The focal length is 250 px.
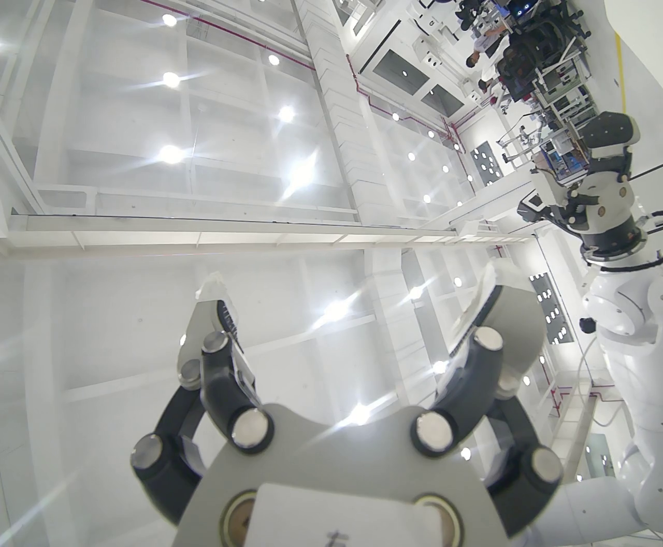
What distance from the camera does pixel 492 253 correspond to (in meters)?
5.51

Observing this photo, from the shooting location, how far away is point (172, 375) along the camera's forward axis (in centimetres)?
184.0

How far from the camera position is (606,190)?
298 mm

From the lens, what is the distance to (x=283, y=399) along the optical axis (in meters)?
2.26

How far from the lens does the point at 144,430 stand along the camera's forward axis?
164.0 cm

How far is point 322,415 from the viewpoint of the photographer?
7.842ft

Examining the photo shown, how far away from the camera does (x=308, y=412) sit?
233.3 centimetres

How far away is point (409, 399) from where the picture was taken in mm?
2883
